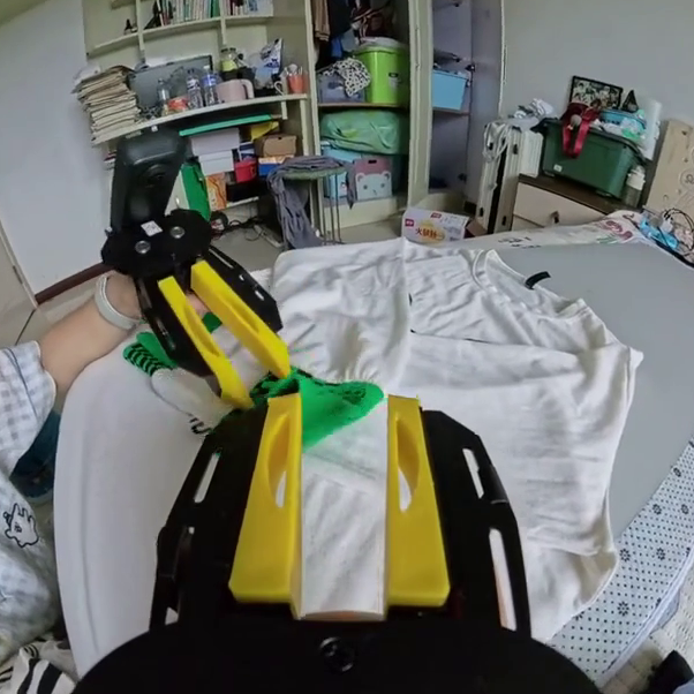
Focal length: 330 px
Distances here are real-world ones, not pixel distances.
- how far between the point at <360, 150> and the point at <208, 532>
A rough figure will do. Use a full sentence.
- The segment joining the point at <360, 150> and the point at <208, 532> has a length of 292 centimetres.
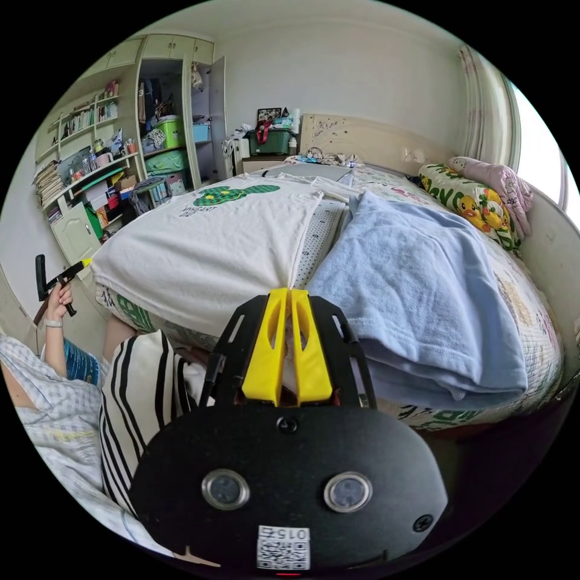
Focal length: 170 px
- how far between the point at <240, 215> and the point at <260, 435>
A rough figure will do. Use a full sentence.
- The segment joining the point at <240, 215> and the point at <260, 435> has a length of 44 centimetres.
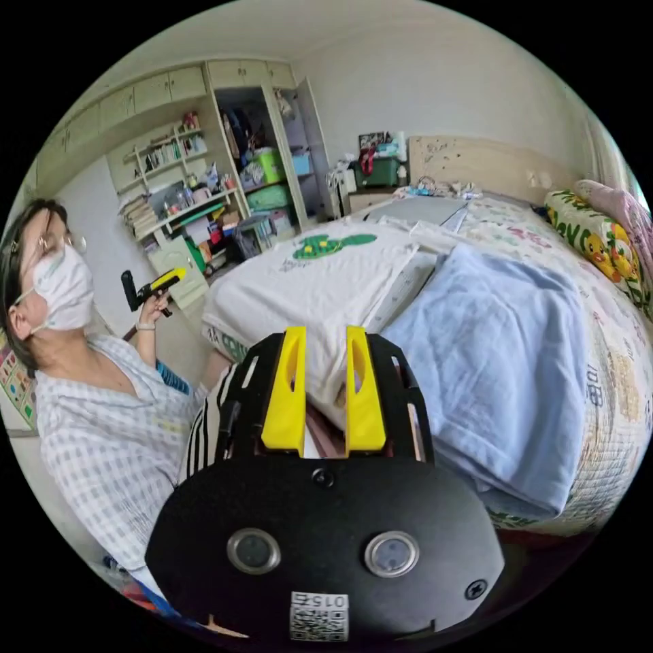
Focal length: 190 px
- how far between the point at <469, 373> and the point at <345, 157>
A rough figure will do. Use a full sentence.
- The segment joining the point at <469, 373> and the point at <345, 157> has a length of 309 centimetres.
